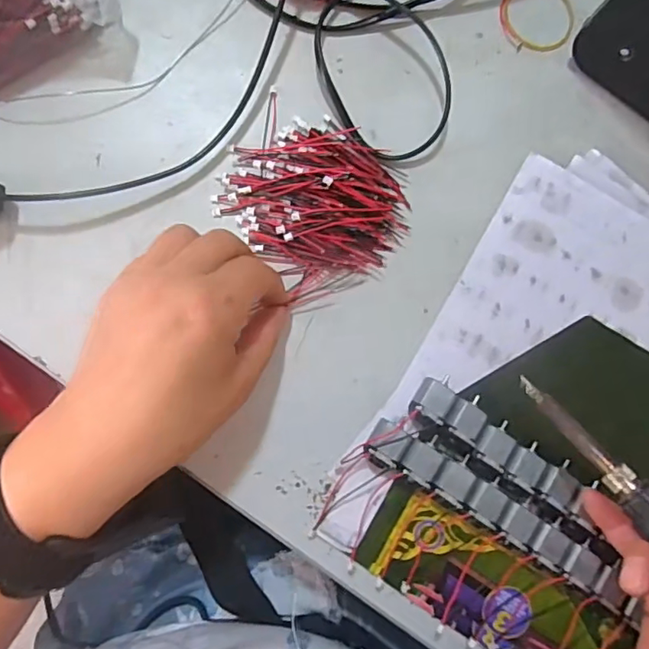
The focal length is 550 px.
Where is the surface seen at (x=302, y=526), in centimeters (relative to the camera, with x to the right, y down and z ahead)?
(-1.2, 10.7, 29.6)

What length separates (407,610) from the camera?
302mm

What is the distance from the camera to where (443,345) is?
0.31 metres

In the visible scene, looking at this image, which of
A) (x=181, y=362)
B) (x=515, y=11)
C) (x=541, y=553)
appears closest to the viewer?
(x=181, y=362)

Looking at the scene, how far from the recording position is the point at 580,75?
0.33 metres

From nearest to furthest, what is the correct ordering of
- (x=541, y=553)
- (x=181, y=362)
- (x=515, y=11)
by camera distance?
(x=181, y=362) → (x=541, y=553) → (x=515, y=11)

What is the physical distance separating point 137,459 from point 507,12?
325 mm

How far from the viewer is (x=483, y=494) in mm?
291

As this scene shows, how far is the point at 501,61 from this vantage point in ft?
1.06

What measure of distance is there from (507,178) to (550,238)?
0.139ft

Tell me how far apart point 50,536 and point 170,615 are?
0.654 feet

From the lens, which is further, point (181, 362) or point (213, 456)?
point (213, 456)

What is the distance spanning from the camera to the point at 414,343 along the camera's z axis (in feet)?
1.01

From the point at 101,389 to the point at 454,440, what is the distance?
176 millimetres

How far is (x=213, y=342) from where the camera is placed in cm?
22.2

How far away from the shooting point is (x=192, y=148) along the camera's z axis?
300mm

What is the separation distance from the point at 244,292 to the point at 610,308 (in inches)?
8.43

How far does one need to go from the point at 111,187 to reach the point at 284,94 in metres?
0.11

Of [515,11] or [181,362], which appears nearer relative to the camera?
[181,362]

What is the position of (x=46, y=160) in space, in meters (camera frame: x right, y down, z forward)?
(-0.153, -0.090, 0.292)

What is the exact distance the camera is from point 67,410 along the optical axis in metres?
0.22

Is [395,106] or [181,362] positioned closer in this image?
[181,362]

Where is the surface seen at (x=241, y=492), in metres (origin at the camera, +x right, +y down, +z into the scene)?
(-0.044, 0.089, 0.293)
